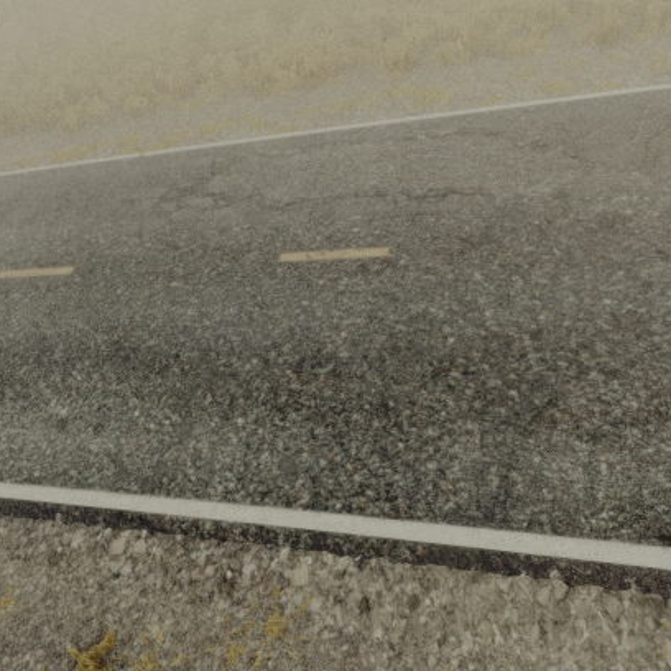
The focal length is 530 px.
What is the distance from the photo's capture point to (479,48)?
35.0 feet

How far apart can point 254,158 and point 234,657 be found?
26.0 feet

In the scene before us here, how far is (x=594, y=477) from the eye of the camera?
4.47 m

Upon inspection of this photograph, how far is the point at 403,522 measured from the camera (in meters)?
4.57

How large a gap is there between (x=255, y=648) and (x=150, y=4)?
20.4m

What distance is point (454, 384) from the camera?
537 cm

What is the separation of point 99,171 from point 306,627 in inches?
380

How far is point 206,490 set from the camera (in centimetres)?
519

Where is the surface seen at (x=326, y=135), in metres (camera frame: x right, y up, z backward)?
(-0.18, 3.47, -9.62)

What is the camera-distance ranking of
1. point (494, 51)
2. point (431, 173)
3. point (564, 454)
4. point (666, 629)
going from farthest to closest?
point (494, 51) > point (431, 173) > point (564, 454) > point (666, 629)

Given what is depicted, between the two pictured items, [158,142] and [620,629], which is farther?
[158,142]

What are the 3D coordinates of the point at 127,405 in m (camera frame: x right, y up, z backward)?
(-2.48, -0.85, -6.15)

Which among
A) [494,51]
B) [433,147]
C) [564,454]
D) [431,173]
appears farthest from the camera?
[494,51]

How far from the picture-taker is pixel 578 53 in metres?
9.99

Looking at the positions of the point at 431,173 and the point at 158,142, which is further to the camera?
the point at 158,142

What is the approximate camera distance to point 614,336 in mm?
5341

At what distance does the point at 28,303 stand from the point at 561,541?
7.80 metres

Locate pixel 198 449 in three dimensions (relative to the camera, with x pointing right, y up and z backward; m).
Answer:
(-1.48, -1.24, -5.53)

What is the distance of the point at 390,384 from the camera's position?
18.2 feet

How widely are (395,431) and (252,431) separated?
1.53 meters

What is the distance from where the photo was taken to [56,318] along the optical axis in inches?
296

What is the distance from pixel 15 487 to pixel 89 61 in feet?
46.5

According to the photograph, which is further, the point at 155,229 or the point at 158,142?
the point at 158,142
